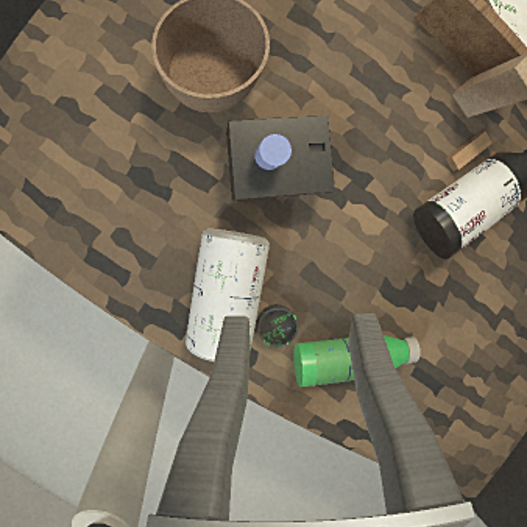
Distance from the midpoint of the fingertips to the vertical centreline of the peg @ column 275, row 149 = 9.7 cm
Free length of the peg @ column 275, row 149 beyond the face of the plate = 4.0 cm
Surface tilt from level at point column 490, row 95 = 90°
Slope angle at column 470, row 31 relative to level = 90°
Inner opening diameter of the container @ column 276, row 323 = 3.9 cm
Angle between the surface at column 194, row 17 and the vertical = 3°
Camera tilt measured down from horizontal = 79°
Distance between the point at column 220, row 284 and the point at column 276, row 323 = 10.5 cm
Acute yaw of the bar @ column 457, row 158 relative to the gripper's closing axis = 34°
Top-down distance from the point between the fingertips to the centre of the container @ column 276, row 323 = 8.4 cm
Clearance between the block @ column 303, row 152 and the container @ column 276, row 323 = 11.4 cm
